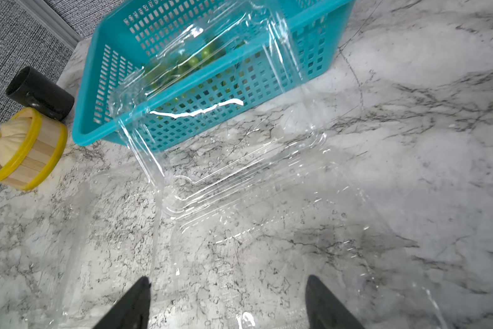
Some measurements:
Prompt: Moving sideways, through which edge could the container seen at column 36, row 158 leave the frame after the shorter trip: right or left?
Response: left

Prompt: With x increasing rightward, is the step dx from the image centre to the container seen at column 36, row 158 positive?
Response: no

